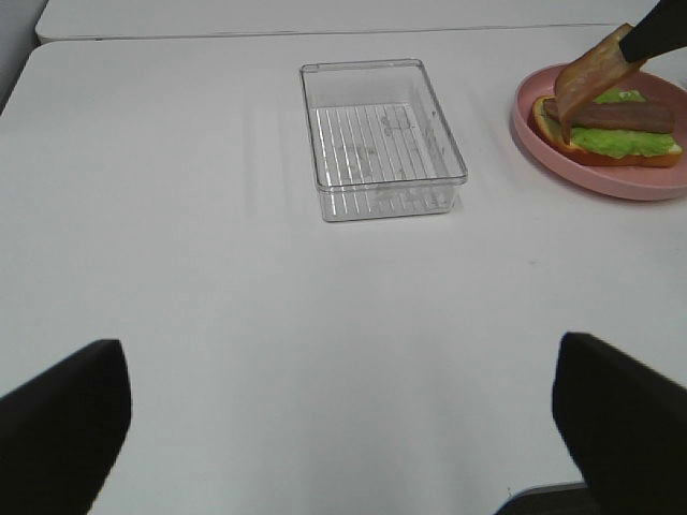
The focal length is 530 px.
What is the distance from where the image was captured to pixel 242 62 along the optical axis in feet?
2.12

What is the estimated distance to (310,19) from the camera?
71.9 cm

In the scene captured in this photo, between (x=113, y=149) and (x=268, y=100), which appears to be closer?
(x=113, y=149)

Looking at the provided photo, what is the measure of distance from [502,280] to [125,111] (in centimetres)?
43.0

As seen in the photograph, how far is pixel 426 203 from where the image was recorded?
484 mm

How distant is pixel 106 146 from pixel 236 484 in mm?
364

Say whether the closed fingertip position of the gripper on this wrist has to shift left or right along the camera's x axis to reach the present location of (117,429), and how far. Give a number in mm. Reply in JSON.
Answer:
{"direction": "left", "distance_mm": 48}

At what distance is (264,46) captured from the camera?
0.67 m

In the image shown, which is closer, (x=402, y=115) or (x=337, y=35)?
(x=402, y=115)

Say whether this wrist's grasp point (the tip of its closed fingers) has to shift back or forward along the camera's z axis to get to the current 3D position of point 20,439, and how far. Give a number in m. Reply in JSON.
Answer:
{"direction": "back", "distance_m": 0.039}

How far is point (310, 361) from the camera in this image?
0.39 meters

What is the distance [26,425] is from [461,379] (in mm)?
338

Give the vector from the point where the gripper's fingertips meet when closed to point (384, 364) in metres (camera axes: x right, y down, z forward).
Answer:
(0.032, 0.064, 0.269)

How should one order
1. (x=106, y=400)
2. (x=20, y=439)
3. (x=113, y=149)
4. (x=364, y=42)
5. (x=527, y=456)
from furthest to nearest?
(x=364, y=42), (x=113, y=149), (x=527, y=456), (x=106, y=400), (x=20, y=439)

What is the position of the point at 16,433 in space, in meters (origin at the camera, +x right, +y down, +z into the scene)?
(-0.049, 0.030, 0.081)

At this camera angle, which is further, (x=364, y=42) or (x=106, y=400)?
(x=364, y=42)

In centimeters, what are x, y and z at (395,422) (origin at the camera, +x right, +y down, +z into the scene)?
(3.7, 12.8, 36.2)

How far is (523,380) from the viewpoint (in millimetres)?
385

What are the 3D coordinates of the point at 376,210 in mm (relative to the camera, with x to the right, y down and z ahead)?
(32, -21, 482)

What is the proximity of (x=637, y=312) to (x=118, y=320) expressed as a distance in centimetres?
40.7

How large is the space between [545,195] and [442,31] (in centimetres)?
31.1

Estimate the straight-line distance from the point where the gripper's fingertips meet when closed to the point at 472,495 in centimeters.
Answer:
26.2

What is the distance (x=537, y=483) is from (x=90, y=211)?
1.371 feet

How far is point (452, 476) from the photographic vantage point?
34.0 centimetres

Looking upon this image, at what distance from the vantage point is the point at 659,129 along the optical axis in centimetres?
53.3

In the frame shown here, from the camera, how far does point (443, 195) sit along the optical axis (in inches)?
18.91

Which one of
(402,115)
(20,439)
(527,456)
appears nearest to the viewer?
(20,439)
